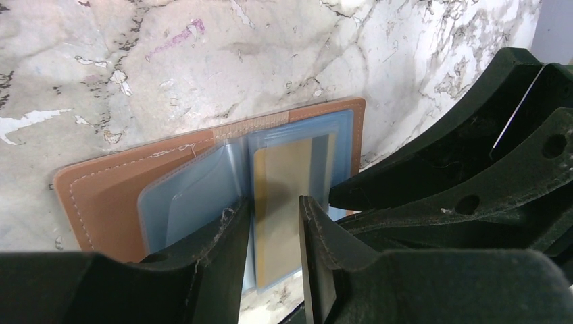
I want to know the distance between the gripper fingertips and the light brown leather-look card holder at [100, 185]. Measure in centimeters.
7.6 centimetres
